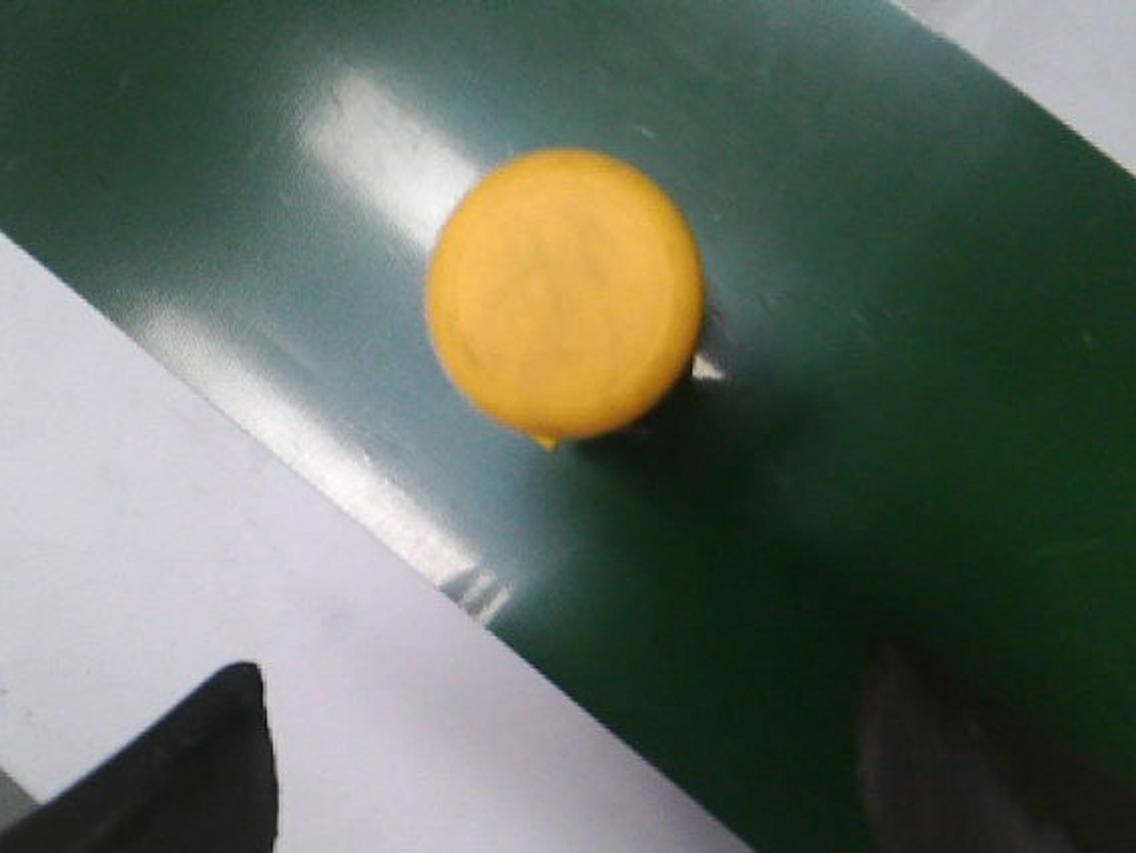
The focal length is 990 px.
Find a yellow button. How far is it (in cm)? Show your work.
Position in the image: (564, 271)
Edge pixels: (466, 394), (665, 195)
Span in the image = sqrt((665 - 466)^2 + (394 - 195)^2) = 281 px
Physical span: about 3.0 cm
Distance from the camera = focal length * physical span / span in the image = 990 * 3.0 / 281 = 10.6 cm
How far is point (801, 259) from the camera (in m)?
0.198
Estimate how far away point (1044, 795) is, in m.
0.081
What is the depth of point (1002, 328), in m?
0.194
